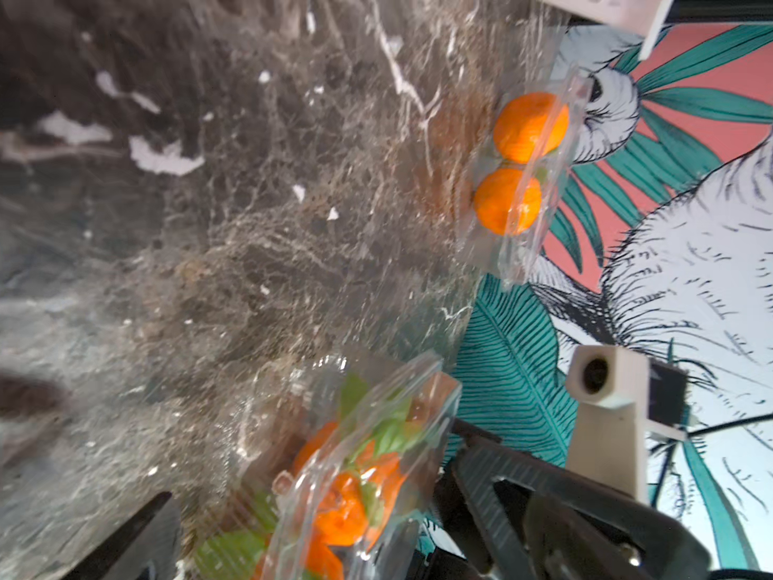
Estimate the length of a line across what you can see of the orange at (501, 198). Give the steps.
Real size ≈ 6.1 cm
Endpoints: (478, 186), (536, 217)
Size in pixels = sqrt((536 - 478)^2 + (217 - 186)^2) = 66 px
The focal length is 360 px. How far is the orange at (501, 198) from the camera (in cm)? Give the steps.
Distance from the camera = focal length * real size / size in pixels = 360 * 6.1 / 66 = 33.3 cm
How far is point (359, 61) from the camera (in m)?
0.153
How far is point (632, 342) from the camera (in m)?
0.543
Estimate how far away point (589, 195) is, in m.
0.578
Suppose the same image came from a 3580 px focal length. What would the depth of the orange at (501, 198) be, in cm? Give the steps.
Distance from the camera = focal length * real size / size in pixels = 3580 * 6.1 / 66 = 330.9 cm
